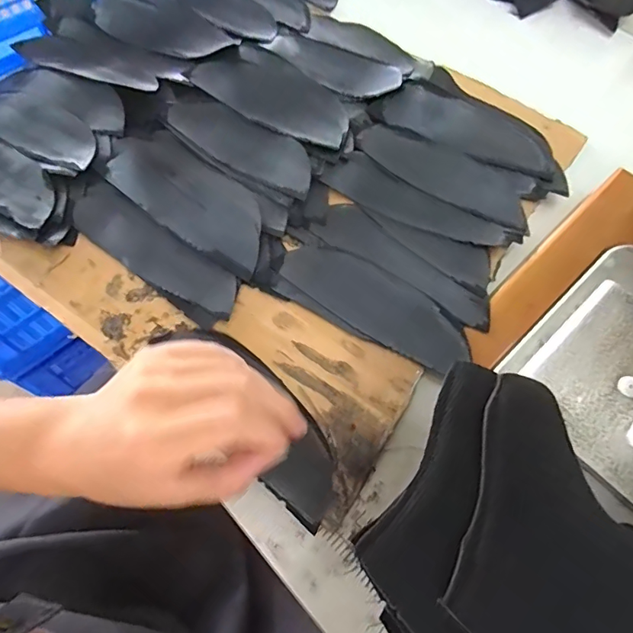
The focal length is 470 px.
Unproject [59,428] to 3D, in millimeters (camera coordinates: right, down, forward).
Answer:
(-127, 55, 232)

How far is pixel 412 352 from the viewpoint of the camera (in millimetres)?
290

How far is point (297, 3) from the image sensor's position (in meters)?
0.44

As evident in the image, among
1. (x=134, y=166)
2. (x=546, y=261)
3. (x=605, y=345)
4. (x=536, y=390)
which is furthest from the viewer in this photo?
(x=134, y=166)

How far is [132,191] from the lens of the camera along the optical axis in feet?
1.07

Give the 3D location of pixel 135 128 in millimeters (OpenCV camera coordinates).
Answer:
(-137, -142, 356)

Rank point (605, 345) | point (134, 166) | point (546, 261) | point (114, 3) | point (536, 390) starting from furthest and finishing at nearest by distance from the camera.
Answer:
point (114, 3), point (134, 166), point (546, 261), point (605, 345), point (536, 390)

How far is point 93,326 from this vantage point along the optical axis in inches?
11.63

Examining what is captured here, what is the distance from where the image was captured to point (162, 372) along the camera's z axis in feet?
0.71

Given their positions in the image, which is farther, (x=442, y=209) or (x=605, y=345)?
(x=442, y=209)

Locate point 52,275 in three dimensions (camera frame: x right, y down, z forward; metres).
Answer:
(-0.174, -0.027, 0.311)

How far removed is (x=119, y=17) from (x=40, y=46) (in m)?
0.07

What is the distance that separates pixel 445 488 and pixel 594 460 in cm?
10.3

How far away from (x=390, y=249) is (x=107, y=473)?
218mm

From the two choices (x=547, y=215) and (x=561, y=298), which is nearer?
(x=561, y=298)

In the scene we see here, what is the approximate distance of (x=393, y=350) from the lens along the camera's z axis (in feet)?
0.95

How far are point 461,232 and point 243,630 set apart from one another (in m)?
0.36

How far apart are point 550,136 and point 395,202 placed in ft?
0.47

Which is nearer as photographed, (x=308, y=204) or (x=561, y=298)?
(x=561, y=298)

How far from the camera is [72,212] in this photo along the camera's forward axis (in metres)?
0.33

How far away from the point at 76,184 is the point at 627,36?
499 mm

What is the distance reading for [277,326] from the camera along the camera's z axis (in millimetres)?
299

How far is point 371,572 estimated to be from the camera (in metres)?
0.20
